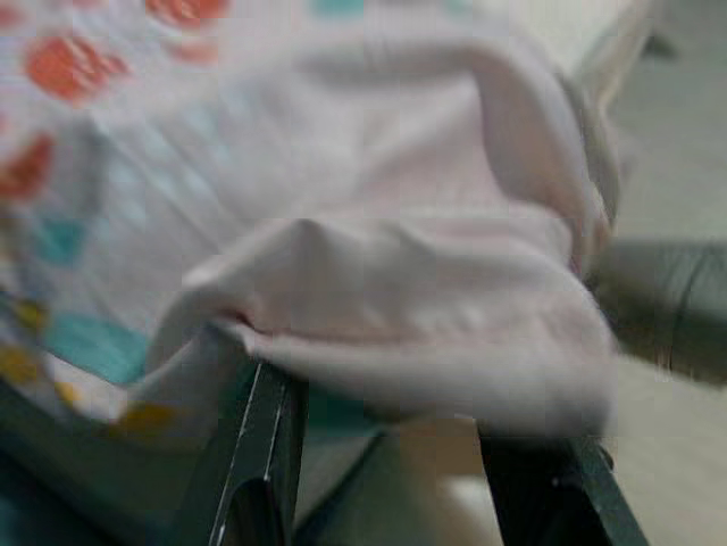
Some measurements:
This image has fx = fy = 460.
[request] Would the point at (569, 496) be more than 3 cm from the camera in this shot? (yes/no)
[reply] Yes
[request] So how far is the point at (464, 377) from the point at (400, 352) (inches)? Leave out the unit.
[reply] 0.4
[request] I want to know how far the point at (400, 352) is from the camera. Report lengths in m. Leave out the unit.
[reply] 0.072
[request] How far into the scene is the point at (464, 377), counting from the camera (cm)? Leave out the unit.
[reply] 6.6
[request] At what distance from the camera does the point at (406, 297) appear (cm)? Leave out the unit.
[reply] 7.2
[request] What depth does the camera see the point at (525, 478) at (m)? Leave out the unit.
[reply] 0.073
